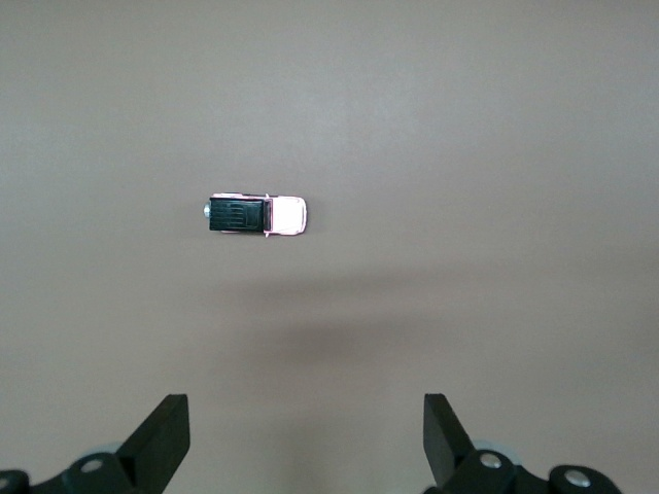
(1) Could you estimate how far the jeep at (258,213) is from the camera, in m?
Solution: approximately 0.508 m
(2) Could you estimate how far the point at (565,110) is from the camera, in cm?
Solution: approximately 52.4 cm
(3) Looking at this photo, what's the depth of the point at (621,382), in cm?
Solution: approximately 58.6 cm
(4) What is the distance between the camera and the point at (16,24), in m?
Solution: approximately 0.517 m
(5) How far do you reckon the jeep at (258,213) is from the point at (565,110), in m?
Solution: approximately 0.426 m
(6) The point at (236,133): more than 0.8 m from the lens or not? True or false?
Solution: false
